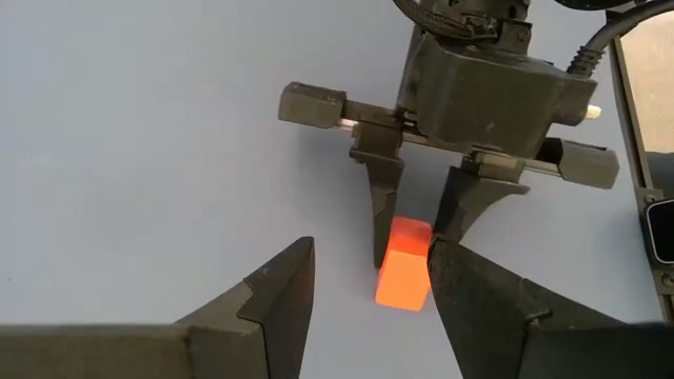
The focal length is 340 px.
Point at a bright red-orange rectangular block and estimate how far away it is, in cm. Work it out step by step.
Position in the image: (403, 285)
Edges: (400, 307), (415, 220)
Span in the image = √((415 − 400)² + (307 − 220)²) = 88 px
True span ≈ 5.4 cm
Distance = focal length × true span / span in the image = 340 × 5.4 / 88 = 20.9 cm
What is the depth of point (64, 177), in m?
0.21
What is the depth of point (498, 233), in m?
0.24
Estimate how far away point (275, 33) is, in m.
0.27
